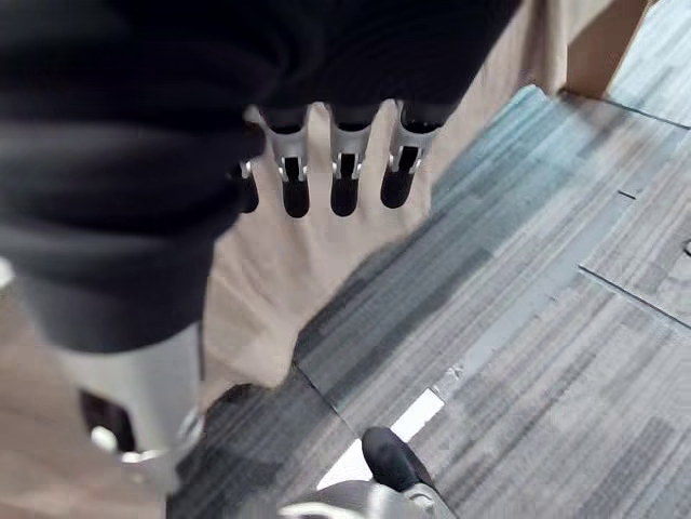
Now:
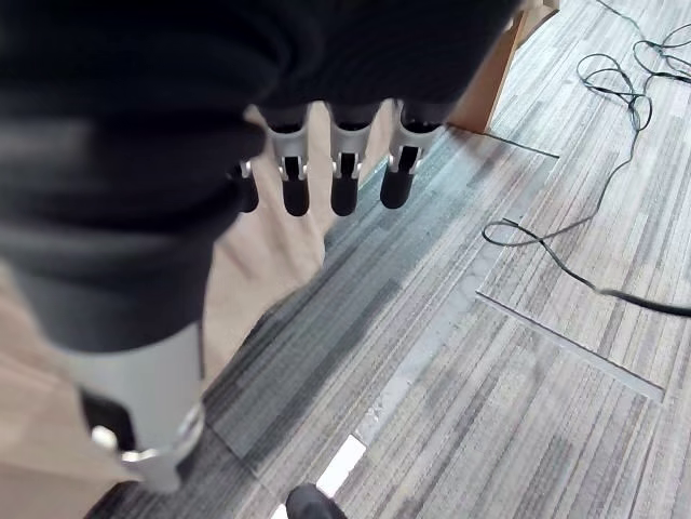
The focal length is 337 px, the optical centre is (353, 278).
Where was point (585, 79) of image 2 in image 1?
out of view
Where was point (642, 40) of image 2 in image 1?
out of view
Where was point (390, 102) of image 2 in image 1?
on the gripper
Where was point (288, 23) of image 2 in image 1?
on the gripper
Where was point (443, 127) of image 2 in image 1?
on the gripper
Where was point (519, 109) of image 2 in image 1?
on the gripper
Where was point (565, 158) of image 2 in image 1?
moved
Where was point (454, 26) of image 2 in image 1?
on the gripper
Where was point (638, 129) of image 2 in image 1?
out of view
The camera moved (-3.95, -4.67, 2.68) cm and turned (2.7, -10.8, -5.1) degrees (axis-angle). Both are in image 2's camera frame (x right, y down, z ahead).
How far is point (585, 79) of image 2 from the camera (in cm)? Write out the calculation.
In image 1: out of view, so can't triangulate
Estimated depth: about 4.4 cm
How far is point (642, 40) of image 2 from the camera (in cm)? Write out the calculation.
In image 1: out of view, so can't triangulate
Estimated depth: about 4.0 cm
